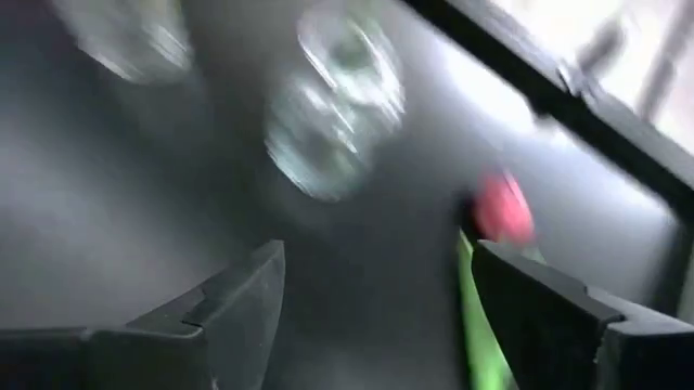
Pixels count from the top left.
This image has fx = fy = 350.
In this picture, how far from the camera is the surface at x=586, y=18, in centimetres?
That's 34.3 centimetres.
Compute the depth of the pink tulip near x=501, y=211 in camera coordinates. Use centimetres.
23.0 centimetres or so.
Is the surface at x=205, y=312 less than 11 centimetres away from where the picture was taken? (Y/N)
Y
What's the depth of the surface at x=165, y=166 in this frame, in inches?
It's roughly 8.4 inches from the lens.
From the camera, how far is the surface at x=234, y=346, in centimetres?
Roughly 7.0 centimetres from the viewpoint.
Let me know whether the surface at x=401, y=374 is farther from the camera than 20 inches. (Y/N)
N
